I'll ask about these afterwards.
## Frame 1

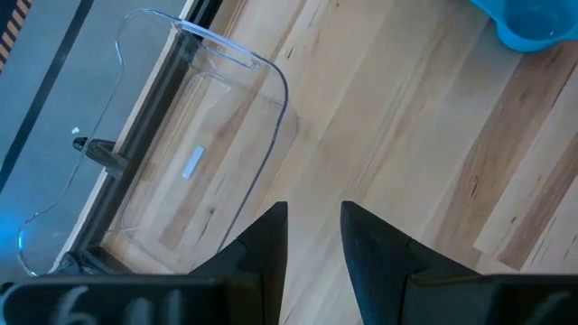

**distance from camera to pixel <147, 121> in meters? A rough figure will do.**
0.34

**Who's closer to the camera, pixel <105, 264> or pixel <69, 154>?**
pixel <105, 264>

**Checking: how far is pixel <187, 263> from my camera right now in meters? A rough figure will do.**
0.34

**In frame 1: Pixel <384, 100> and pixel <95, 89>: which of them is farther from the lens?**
pixel <95, 89>

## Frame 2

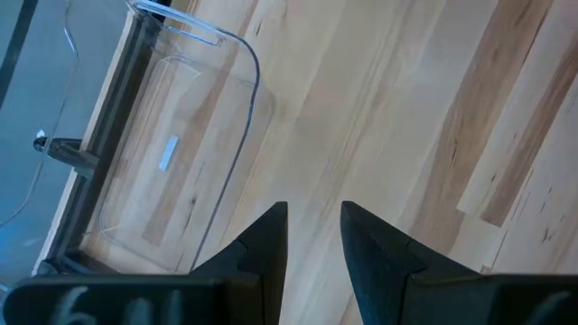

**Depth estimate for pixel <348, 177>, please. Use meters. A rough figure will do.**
0.30

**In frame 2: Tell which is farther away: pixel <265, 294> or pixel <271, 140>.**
pixel <271, 140>

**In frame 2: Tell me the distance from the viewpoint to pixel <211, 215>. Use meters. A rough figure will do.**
0.32

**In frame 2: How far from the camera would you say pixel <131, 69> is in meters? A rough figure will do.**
0.32

